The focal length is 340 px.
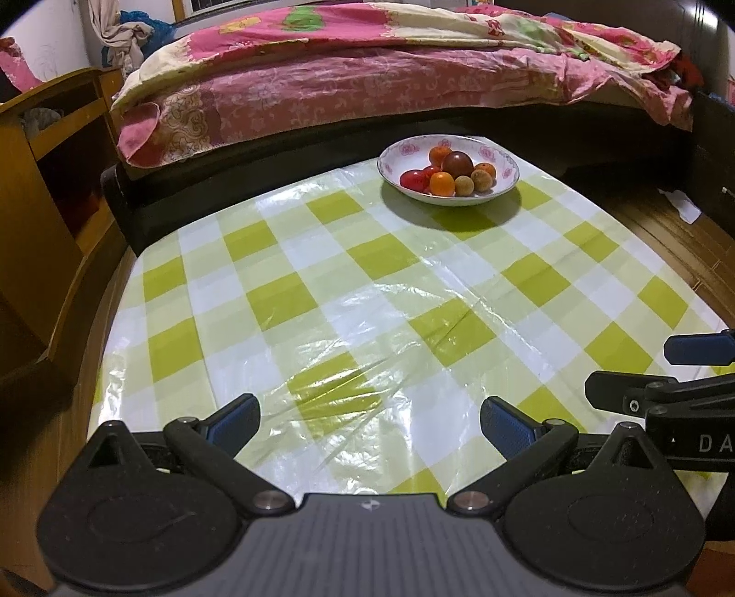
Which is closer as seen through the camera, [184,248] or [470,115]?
[184,248]

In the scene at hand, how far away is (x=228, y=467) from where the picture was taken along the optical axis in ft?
0.233

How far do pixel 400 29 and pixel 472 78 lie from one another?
150 millimetres

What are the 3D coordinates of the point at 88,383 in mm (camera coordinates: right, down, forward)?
(-655, 151, 589)

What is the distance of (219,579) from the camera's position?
0.038 m

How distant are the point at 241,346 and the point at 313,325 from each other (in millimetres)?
66

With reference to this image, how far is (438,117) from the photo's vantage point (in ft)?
1.546

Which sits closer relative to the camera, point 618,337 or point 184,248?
point 618,337

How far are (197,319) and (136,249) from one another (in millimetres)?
221

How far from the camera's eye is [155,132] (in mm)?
334

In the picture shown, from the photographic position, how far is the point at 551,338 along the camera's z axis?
0.852ft

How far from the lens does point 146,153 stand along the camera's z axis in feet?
1.109

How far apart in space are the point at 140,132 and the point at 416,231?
0.390 m

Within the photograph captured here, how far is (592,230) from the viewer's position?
34.2 centimetres

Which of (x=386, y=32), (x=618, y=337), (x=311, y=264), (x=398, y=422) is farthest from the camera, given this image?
(x=386, y=32)

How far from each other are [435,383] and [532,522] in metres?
0.198

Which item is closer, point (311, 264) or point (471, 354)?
point (471, 354)

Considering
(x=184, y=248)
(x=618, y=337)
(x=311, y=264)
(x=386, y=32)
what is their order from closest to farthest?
(x=618, y=337)
(x=311, y=264)
(x=184, y=248)
(x=386, y=32)

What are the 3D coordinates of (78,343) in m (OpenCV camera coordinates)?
(-0.723, 0.061, 0.621)

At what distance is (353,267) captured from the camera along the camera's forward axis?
33.2 centimetres

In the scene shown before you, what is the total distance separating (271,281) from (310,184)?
7.21 inches

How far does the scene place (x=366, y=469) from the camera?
20.8 centimetres

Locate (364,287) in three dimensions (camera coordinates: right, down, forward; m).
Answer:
(-0.005, -0.029, 0.314)
